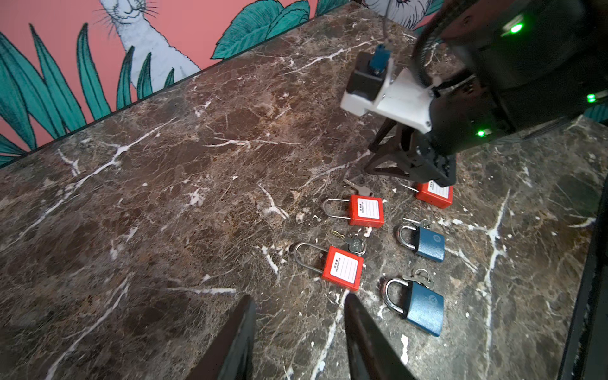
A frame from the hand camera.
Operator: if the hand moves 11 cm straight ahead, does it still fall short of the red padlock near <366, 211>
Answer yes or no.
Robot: Yes.
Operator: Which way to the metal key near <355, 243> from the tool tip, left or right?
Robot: Going by the photo, right.
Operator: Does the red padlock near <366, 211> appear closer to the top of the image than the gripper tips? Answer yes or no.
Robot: Yes.
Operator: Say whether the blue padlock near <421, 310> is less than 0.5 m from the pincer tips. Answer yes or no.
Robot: Yes.
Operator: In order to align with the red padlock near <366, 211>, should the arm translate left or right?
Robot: That's right.
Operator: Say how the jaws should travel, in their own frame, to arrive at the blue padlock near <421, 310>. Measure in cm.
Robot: It's 14.9 cm right, 15.2 cm down and 9.9 cm forward in the gripper's frame.
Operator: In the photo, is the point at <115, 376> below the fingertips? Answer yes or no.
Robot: Yes.
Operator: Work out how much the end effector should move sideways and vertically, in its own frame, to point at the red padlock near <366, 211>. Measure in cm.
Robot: To center the red padlock near <366, 211> on the tool axis, the gripper moves 10.2 cm right and 8.4 cm down.
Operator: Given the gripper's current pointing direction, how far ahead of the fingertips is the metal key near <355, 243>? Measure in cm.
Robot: Approx. 17.3 cm.
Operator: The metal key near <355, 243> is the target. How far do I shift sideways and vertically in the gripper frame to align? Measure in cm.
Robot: In gripper coordinates, pointing the fingers straight at the metal key near <355, 243> calls for a shift of 8.6 cm right and 11.9 cm down.
